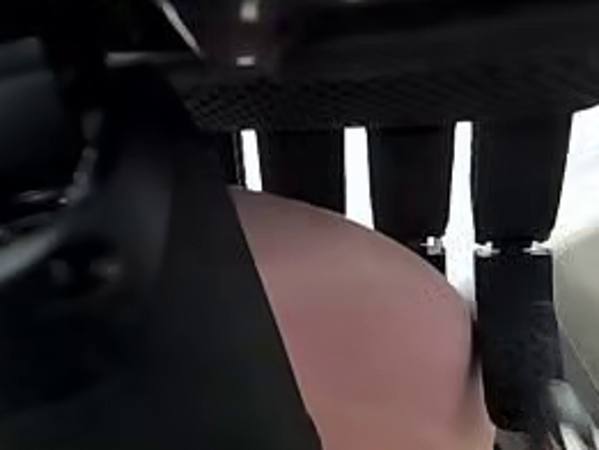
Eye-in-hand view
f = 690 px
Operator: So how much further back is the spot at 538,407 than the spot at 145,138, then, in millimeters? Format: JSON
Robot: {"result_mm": 42}
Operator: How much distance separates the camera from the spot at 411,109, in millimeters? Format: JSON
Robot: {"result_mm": 77}
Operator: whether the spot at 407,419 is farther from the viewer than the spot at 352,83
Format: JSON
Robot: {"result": true}
